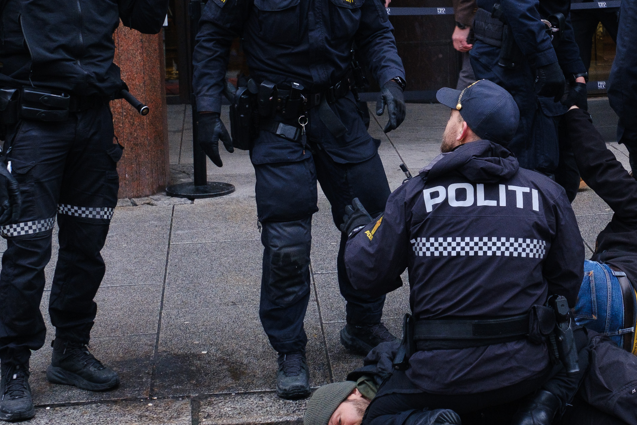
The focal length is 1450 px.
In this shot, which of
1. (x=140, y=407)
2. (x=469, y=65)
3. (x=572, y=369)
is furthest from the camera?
(x=469, y=65)

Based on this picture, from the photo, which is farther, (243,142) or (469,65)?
(469,65)

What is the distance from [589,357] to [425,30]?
7152 millimetres

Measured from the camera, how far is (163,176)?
8928 mm

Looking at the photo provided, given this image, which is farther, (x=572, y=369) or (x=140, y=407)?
(x=140, y=407)

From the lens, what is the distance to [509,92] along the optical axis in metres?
6.27

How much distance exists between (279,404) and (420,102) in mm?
6277

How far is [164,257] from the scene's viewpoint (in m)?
7.56

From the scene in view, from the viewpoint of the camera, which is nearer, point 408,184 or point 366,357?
point 408,184

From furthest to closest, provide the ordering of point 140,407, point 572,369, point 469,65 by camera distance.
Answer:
point 469,65
point 140,407
point 572,369

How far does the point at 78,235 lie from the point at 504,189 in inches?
74.3

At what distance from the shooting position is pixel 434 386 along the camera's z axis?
15.2 feet

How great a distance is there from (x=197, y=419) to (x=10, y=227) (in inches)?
38.6

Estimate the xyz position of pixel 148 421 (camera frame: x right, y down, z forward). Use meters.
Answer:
(-0.61, 0.76, 5.47)

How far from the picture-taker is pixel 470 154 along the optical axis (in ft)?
15.2

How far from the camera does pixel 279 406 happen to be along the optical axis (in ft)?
18.2

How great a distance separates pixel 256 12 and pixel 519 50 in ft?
4.41

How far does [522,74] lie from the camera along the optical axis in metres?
6.57

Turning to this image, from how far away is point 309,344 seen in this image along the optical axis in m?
6.20

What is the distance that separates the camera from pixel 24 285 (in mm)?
5564

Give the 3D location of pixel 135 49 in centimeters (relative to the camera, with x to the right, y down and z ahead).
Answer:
(-106, -95, 853)

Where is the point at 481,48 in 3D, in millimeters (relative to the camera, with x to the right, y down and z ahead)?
(760, -764, 6715)

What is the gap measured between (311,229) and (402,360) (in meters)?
2.92
